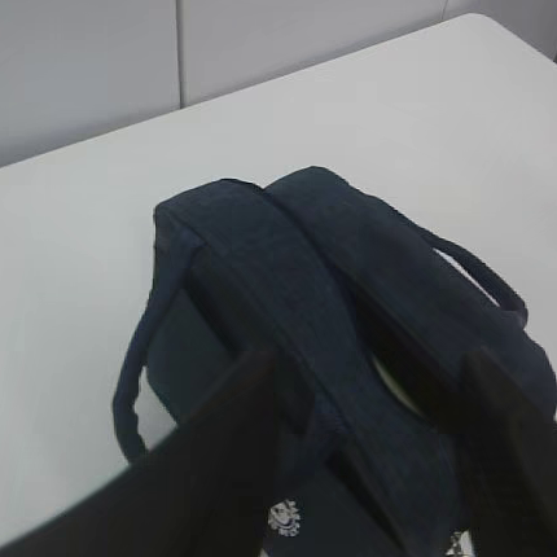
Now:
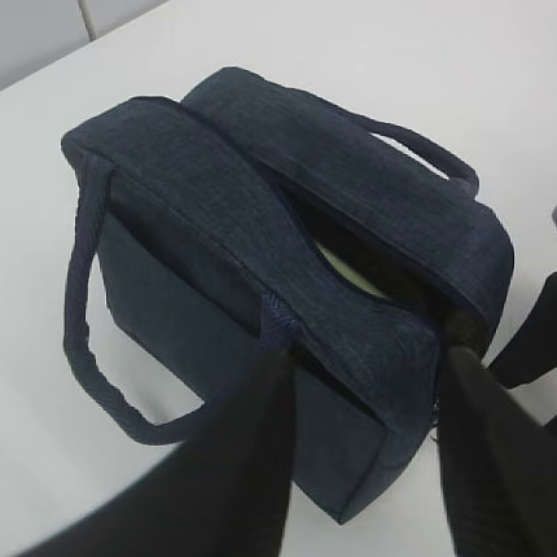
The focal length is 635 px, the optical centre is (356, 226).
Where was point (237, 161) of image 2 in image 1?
[312, 258]
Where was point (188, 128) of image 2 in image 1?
[274, 219]
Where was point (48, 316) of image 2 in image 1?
[89, 361]
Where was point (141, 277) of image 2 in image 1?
[194, 346]
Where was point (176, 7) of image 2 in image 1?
[264, 90]
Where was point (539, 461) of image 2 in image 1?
on the gripper
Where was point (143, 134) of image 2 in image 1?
[232, 217]
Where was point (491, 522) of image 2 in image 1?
on the gripper
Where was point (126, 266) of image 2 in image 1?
[182, 332]
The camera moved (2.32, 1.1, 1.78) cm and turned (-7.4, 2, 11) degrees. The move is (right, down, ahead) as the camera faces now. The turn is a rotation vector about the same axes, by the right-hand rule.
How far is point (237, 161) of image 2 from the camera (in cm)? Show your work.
Same point in image 1: (312, 258)
Lens distortion: small
Without the rotation = (312, 258) rotated by (7.4, -2, -11) degrees = (289, 186)
Shift in x = 289 - 237 = 52 px
Pixels from centre = 289 - 356 = -67 px
Depth = (focal length · move right - pixels from centre · move ahead) / shift = (635 · 2.32 - (-67) · 1.78) / 52 = (1473.2 - (-119.26)) / 52 = 1592.46 / 52 = 30.6 cm
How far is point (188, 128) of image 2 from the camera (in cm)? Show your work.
Same point in image 1: (274, 219)
Lens distortion: small
Without the rotation = (274, 219) rotated by (7.4, -2, -11) degrees = (243, 155)
Shift in x = 243 - 188 = 55 px
Pixels from centre = 243 - 356 = -113 px
Depth = (focal length · move right - pixels from centre · move ahead) / shift = (635 · 2.32 - (-113) · 1.78) / 55 = (1473.2 - (-201.14)) / 55 = 1674.34 / 55 = 30.4 cm
